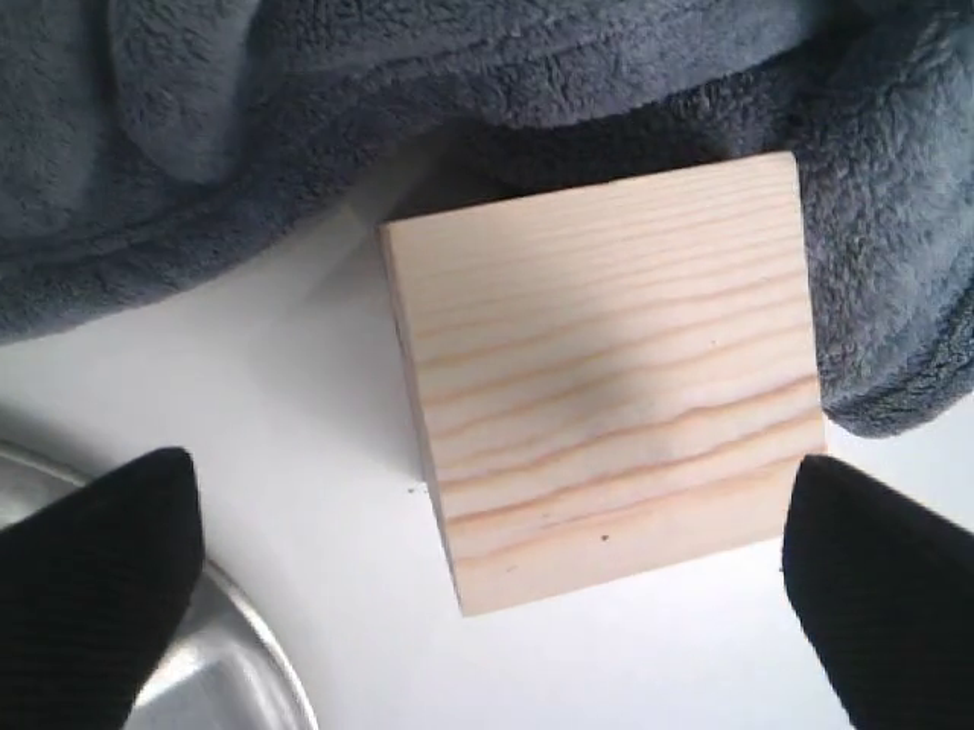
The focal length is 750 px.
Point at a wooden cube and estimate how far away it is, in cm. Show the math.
Location: (609, 382)
Edge pixels: (585, 188), (654, 568)
Span in pixels = √((654 - 585)² + (568 - 188)²) = 386 px
True span ≈ 7.4 cm
Depth = focal length · true span / span in pixels = 750 · 7.4 / 386 = 14.4 cm
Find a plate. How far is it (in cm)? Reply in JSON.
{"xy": [256, 669], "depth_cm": 21.4}
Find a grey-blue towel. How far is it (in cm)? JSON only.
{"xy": [306, 137], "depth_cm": 17.9}
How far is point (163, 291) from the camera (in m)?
0.194
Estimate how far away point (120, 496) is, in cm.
9.8
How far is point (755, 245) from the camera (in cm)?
14.4
